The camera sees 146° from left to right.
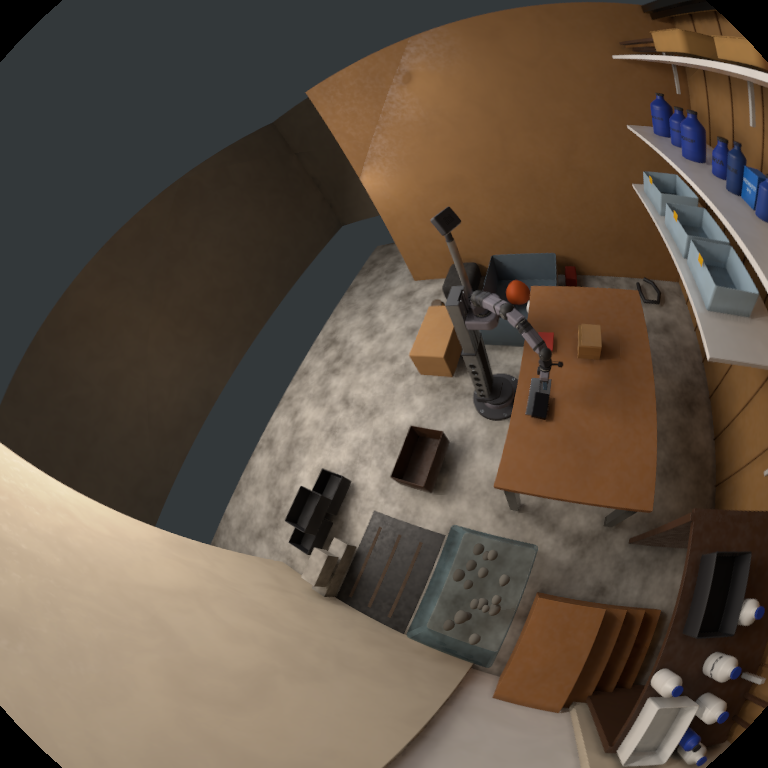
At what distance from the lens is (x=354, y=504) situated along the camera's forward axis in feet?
8.758

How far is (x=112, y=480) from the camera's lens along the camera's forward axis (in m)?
3.304

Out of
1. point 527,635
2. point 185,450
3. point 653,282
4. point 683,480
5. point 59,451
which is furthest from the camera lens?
point 185,450

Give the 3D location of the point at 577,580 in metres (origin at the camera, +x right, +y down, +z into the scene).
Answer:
(1.358, 1.379, 1.493)

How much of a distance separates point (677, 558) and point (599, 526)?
748mm

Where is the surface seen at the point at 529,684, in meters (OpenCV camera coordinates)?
(0.831, 1.716, 0.956)

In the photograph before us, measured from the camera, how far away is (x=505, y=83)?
151.5 centimetres

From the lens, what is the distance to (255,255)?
530.6cm

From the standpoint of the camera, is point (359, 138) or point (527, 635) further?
point (359, 138)

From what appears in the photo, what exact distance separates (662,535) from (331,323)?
4627 millimetres

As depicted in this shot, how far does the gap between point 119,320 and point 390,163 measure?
14.629ft

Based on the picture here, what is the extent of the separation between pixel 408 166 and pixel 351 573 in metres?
4.070

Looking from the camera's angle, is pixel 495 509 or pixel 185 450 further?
pixel 185 450

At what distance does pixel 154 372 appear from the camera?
3953 millimetres

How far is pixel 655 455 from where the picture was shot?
1100 mm

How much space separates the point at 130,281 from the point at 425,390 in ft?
15.564

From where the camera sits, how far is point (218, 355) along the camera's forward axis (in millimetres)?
4957

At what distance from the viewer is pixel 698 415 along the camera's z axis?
5.081 ft

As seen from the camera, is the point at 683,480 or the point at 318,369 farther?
the point at 318,369

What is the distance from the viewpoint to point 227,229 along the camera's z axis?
4.678m

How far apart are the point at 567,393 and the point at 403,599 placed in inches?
76.01

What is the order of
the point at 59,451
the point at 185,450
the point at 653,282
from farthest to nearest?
the point at 185,450 → the point at 59,451 → the point at 653,282

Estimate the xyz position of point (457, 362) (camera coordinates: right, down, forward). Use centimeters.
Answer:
(76.0, -22.2, 305.2)
